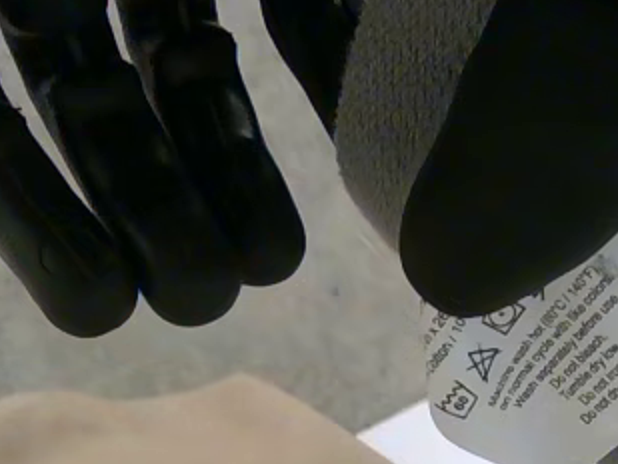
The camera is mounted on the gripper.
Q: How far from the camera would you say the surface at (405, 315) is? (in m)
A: 0.571
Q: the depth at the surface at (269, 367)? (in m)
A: 0.557
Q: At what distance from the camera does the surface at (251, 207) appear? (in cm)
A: 13.7
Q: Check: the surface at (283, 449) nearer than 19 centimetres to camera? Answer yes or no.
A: No
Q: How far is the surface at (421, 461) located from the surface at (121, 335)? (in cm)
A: 22.6
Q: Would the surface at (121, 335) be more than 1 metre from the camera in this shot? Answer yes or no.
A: No
